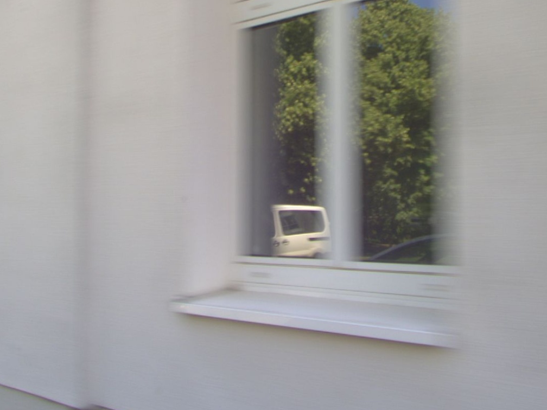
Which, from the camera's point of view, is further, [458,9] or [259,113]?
[259,113]

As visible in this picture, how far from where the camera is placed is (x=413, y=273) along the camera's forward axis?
6.60 m

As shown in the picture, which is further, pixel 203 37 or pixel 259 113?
pixel 259 113

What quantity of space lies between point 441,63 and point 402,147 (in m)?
1.08

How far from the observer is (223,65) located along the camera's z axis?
263 cm

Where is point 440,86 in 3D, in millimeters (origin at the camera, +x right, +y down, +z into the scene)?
(2122, -1449, 6918)

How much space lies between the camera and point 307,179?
24.1 feet

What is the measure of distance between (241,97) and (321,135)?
5.11 m

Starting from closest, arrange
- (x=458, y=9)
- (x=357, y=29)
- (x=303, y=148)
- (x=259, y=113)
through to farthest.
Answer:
(x=458, y=9) → (x=357, y=29) → (x=259, y=113) → (x=303, y=148)

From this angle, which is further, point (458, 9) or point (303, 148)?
point (303, 148)

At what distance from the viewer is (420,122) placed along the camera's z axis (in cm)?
660

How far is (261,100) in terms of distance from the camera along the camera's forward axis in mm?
2947

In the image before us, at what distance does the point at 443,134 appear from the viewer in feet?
21.2

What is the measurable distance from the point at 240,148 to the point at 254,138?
5.1 inches

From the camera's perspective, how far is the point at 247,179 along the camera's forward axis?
2.70 metres

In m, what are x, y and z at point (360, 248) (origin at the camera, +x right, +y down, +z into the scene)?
(0.38, 0.18, 2.38)

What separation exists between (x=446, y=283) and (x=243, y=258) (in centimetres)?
265

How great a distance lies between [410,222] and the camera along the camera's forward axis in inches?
262

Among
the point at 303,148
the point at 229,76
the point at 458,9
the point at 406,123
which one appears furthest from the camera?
the point at 303,148

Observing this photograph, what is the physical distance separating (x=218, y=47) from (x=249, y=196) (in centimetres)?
72

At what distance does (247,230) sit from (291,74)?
4128 mm

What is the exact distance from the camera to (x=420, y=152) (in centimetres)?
660

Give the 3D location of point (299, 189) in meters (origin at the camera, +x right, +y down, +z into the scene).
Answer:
(0.35, -0.20, 7.14)
